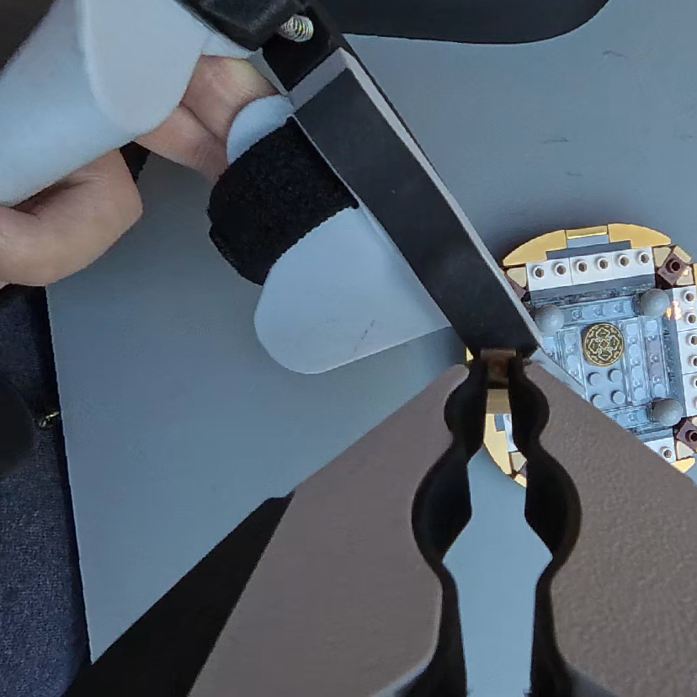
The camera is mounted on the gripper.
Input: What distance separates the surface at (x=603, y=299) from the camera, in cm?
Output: Close to 23.0 cm.
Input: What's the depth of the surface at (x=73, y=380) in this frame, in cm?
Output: Roughly 24.6 cm from the viewpoint.
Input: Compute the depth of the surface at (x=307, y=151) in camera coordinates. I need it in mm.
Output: About 159 mm.
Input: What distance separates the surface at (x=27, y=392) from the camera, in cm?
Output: The depth is 24.3 cm.
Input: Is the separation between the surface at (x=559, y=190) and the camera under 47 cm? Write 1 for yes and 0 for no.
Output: 1
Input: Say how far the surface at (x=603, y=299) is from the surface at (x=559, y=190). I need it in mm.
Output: The distance is about 46 mm.
